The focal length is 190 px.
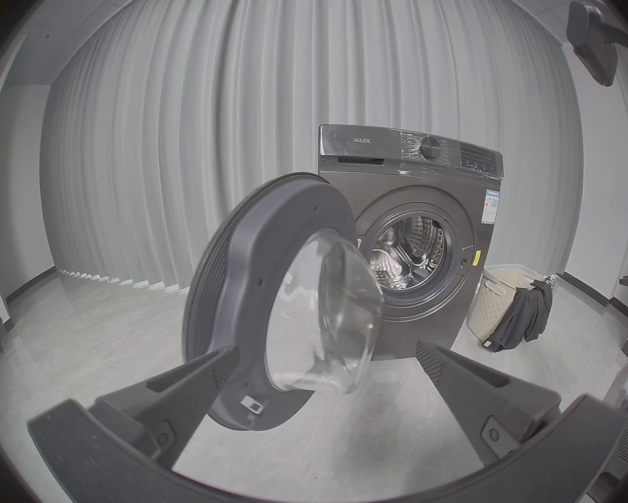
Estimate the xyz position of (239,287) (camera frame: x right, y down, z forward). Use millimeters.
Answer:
(-72, 35, 175)

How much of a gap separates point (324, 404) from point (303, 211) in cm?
65.7

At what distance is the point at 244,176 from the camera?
3.133ft

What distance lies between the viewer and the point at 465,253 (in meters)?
0.51

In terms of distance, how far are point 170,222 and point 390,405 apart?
151.1 centimetres

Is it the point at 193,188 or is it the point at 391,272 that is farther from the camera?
the point at 193,188

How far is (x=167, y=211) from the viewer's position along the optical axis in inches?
40.40

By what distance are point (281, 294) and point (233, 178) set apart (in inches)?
38.72

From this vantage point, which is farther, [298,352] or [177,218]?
[177,218]

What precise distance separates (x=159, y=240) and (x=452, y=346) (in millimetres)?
1883

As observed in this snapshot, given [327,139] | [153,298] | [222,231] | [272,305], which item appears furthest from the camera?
[153,298]

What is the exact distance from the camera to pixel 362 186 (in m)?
0.47

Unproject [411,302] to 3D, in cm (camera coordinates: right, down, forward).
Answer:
(33.0, 17.4, 57.4)

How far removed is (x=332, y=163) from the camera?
45.7 cm

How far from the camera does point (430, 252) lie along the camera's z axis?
2.216 feet

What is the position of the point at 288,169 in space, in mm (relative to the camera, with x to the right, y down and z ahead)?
(-139, -444, 971)

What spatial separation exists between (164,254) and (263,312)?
1.41m

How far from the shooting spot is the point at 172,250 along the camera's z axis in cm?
111.7

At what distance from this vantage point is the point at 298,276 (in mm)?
225

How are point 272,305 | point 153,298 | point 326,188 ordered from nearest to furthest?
point 272,305 < point 326,188 < point 153,298

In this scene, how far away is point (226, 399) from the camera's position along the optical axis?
0.16 m

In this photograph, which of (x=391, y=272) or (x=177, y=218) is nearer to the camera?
(x=391, y=272)

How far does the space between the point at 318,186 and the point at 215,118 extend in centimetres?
102.0
